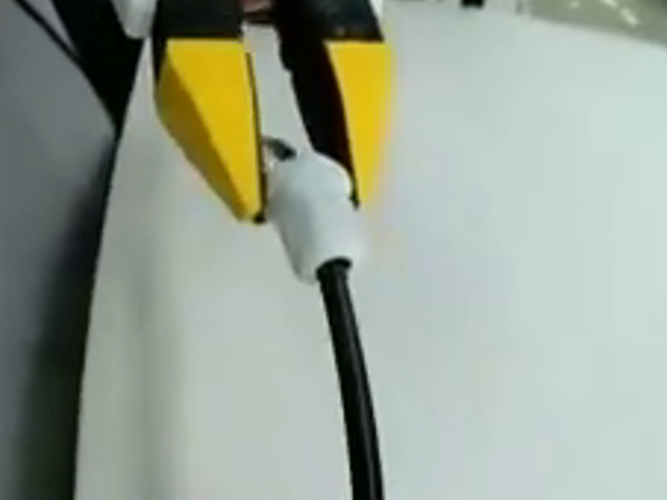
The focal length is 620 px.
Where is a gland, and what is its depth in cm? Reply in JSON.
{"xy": [304, 210], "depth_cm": 14.6}
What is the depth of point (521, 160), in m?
0.460
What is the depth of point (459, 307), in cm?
33.8
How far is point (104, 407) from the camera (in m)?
0.257
